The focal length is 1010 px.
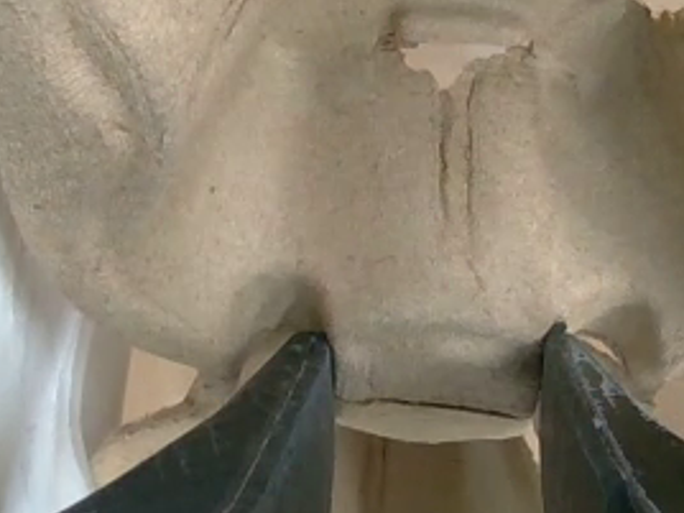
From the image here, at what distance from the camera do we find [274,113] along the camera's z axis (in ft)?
0.46

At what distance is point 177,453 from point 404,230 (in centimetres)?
5.2

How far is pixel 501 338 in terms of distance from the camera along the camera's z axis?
0.14 m

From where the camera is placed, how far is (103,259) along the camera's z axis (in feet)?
0.41

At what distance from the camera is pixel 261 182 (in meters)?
0.14

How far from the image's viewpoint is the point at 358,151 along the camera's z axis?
0.465ft

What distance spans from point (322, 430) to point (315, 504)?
10mm

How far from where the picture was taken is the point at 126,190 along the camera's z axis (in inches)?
4.60

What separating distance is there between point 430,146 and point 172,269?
1.55 inches

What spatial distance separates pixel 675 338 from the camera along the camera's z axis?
137 mm

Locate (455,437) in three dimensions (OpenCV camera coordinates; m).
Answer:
(0.017, 0.027, 0.149)

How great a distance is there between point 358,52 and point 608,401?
0.06 metres

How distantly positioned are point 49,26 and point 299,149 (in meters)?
0.05

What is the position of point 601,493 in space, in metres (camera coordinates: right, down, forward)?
(0.023, 0.021, 0.089)

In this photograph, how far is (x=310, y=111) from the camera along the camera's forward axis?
0.466ft

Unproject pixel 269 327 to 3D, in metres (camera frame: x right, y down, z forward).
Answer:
(-0.010, 0.010, 0.141)

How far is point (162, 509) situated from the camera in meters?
0.08
